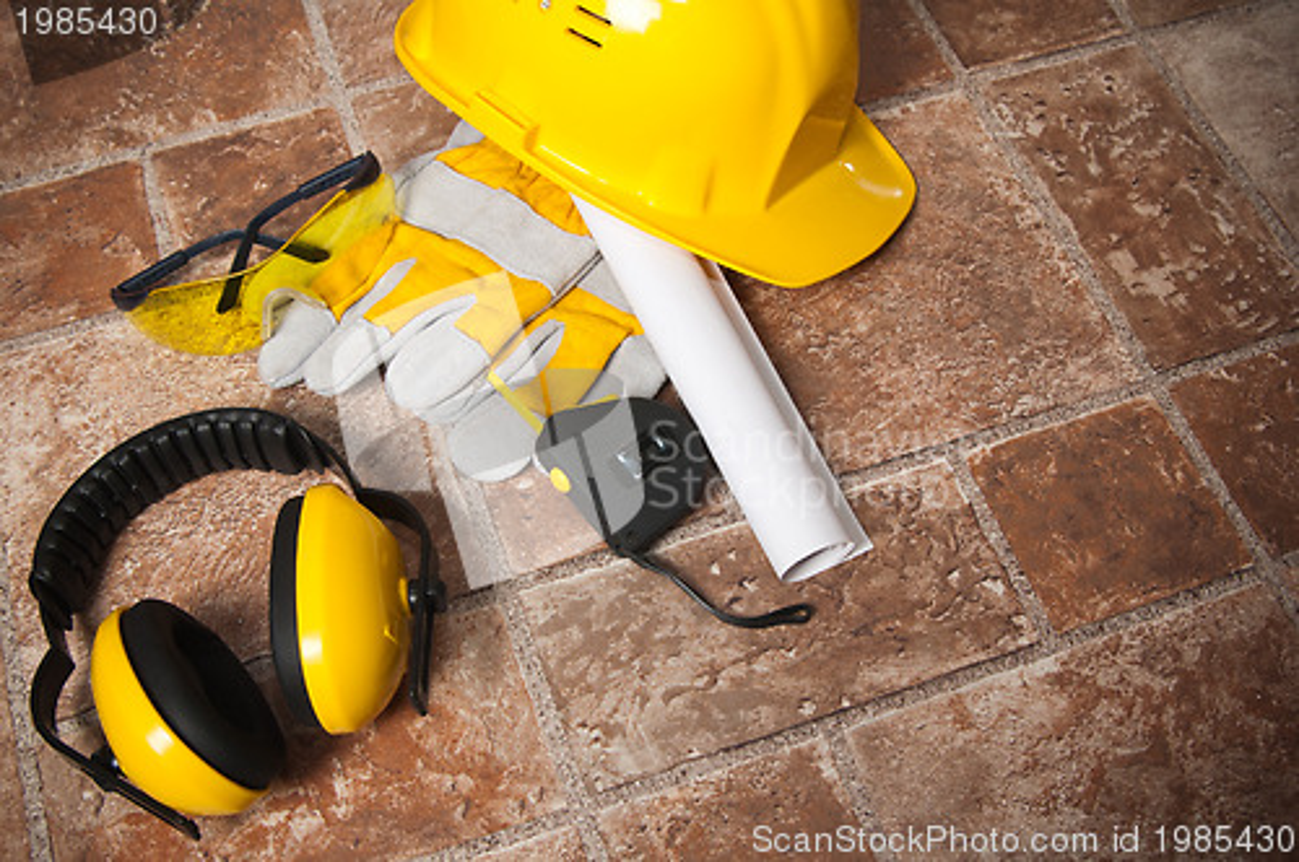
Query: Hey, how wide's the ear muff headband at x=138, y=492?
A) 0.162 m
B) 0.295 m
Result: A) 0.162 m
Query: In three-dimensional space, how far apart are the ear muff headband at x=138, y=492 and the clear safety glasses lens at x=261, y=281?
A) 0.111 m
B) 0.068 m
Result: A) 0.111 m
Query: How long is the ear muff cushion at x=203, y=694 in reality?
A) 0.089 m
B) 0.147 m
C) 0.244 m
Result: A) 0.089 m
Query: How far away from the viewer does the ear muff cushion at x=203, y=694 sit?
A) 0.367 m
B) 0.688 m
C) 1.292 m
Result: B) 0.688 m
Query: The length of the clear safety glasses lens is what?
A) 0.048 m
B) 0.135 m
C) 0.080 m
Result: B) 0.135 m
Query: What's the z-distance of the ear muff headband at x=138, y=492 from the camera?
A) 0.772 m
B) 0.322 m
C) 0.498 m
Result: A) 0.772 m
